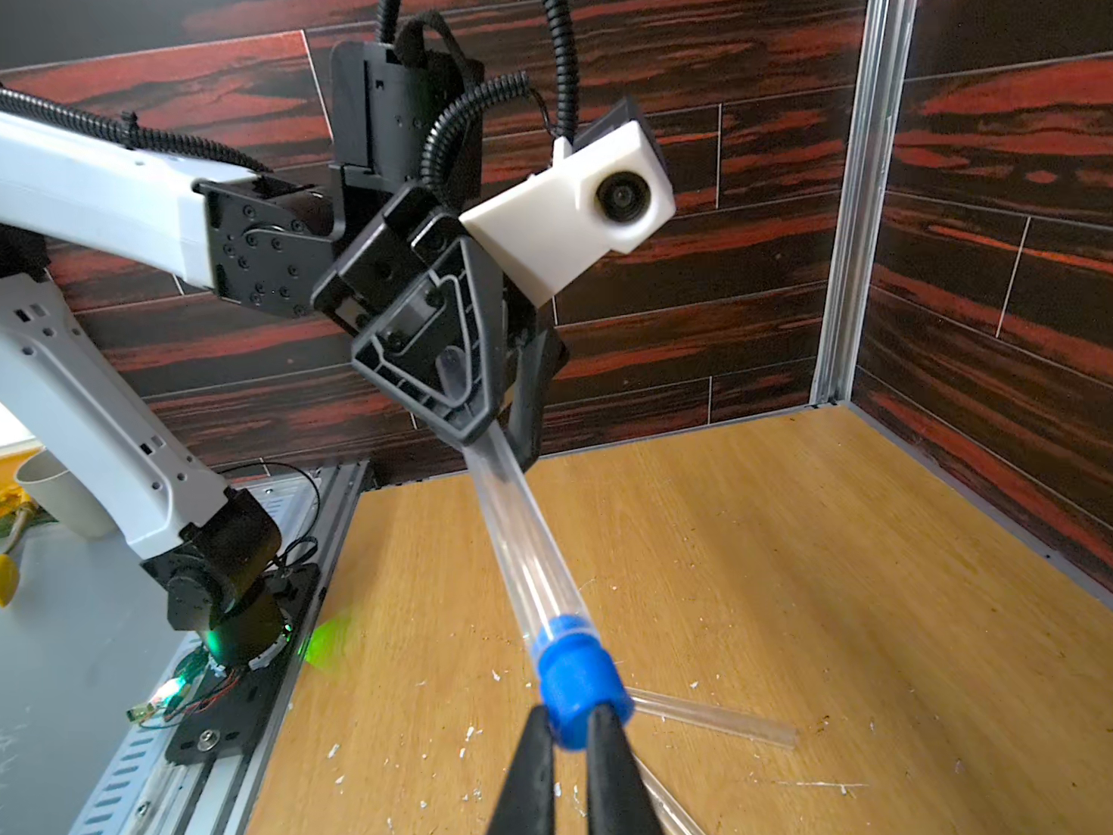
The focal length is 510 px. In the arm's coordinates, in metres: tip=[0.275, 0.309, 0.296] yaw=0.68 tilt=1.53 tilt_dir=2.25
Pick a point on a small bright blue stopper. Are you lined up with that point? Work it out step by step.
Small bright blue stopper: pixel (573, 677)
Spot straight below the gripper: (562, 729)
Error right in the image ≈ 0.002 m
Error up in the image ≈ 0.005 m
Image right, in the arm's axes = (cos(yaw), sin(yaw)) = (cos(0.68), sin(0.68)) = (0.778, 0.629)
Image up, in the arm's axes = (-sin(yaw), cos(yaw)) = (-0.629, 0.778)
Move = error right * image right + error up * image up = 0.002 * (0.778, 0.629) + 0.005 * (-0.629, 0.778) = (-0.002, 0.005) m
Target = tip + move = (0.275, 0.309) + (-0.002, 0.005) = (0.273, 0.314) m
Length of the move = sqrt((-0.002)^2 + 0.005^2) = 0.005 m
Lined up (within 0.02 m)? 0.005 < 0.02, so yes
